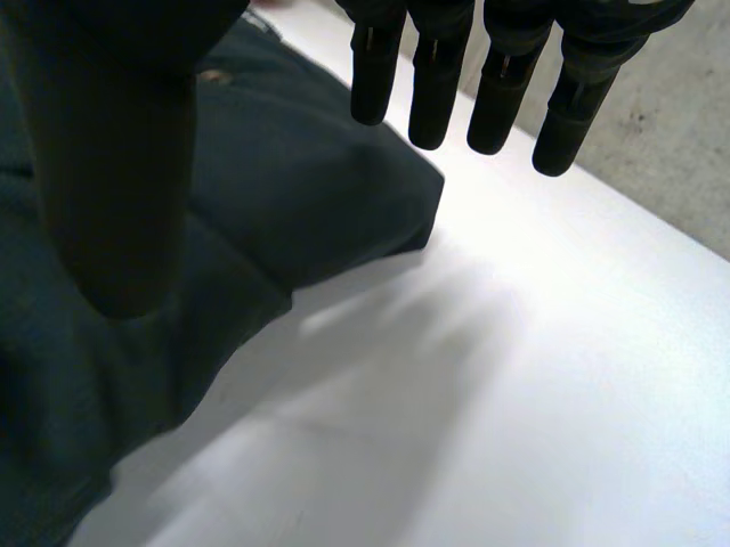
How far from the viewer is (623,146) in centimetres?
51.5

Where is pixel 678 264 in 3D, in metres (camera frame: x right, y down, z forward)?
(0.308, -0.005, 0.432)

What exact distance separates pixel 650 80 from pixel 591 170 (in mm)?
110

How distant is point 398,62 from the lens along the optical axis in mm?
599

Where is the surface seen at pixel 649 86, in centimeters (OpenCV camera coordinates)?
(31.2, -19.9, 48.1)

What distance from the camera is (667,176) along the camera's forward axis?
1.631 ft

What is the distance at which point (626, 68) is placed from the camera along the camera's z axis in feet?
1.605

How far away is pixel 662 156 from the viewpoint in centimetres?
49.5

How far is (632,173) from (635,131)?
0.048 meters

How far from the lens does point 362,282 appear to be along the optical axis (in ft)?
0.928

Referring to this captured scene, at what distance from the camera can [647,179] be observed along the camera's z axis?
1.677 ft

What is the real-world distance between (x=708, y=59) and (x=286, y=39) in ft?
1.434

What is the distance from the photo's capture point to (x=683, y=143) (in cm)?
47.9

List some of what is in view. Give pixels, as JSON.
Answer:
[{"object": "cloth", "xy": [228, 227]}]
